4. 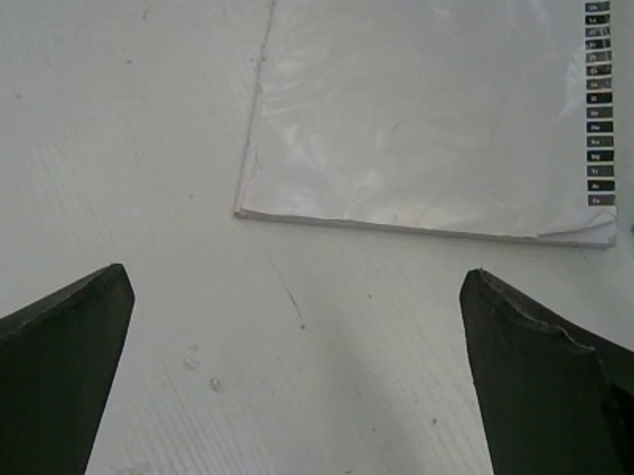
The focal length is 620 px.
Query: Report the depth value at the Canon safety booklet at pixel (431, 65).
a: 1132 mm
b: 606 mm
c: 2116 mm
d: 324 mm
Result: d
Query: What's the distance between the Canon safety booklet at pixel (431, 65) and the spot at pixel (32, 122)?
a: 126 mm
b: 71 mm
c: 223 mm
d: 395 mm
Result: c
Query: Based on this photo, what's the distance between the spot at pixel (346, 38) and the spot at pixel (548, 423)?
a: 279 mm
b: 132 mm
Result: a
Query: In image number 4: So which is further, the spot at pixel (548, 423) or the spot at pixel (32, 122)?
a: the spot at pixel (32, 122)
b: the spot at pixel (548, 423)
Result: a
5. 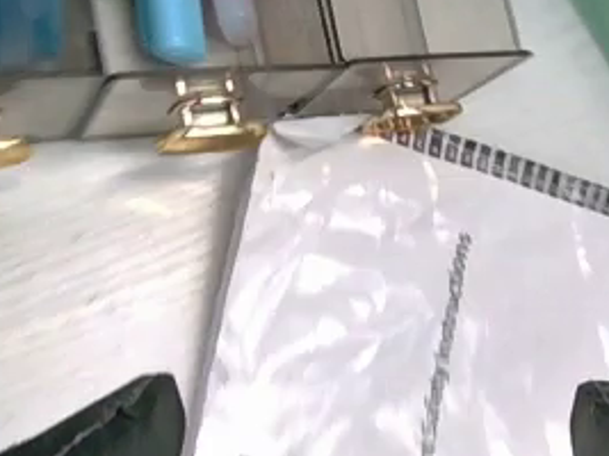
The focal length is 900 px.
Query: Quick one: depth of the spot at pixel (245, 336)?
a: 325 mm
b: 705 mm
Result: a
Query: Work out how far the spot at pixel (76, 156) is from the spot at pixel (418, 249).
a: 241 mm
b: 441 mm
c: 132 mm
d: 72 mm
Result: c
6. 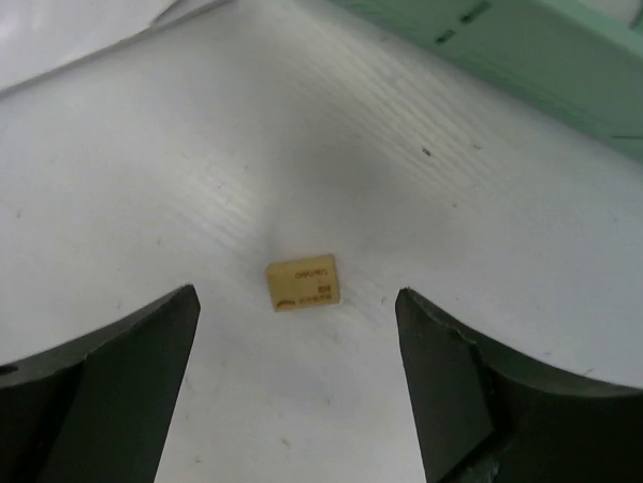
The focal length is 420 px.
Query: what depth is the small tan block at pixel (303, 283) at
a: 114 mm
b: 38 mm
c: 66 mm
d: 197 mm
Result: d
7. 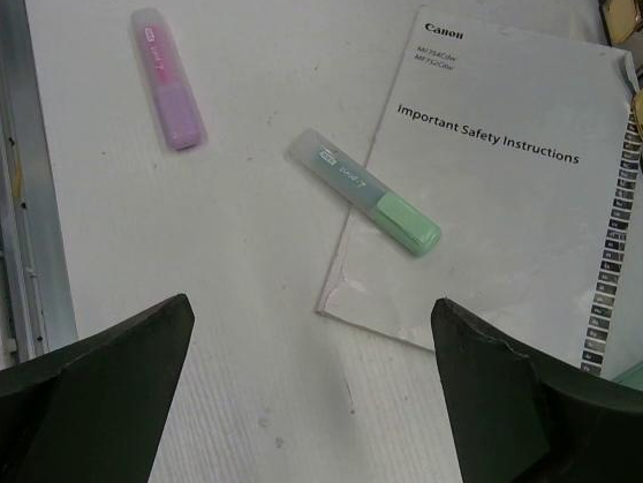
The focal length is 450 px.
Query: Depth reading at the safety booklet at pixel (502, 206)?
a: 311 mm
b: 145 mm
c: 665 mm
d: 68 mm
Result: a
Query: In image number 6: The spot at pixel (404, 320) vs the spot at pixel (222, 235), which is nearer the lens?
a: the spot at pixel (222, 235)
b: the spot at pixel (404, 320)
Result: b
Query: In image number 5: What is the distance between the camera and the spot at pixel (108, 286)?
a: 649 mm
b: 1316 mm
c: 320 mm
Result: c
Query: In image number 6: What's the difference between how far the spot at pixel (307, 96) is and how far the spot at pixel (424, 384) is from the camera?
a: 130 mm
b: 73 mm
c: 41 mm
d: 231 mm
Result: b
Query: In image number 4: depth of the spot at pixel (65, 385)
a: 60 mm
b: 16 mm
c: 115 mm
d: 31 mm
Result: c
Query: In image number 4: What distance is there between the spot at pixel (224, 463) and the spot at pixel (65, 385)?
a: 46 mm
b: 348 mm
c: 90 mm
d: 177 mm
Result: d
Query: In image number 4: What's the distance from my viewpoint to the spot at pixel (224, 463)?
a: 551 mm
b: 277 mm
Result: b
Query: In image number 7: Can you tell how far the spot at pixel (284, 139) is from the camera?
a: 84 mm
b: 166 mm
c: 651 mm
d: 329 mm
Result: d
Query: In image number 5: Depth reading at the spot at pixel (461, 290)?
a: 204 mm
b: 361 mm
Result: b
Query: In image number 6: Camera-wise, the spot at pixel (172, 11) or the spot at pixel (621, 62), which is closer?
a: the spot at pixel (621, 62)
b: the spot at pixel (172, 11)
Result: a
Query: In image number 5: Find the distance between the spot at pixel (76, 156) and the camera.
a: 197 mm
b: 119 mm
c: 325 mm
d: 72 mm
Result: c
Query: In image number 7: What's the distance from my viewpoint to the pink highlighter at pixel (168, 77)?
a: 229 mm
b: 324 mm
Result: b
